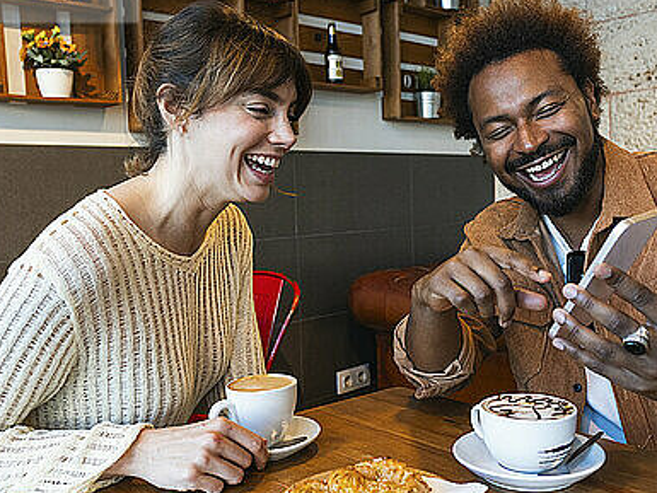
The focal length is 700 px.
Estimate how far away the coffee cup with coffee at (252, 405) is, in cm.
102.9
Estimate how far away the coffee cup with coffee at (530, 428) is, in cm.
90.3
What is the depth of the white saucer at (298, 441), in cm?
110.5
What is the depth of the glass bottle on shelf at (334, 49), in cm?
326.2
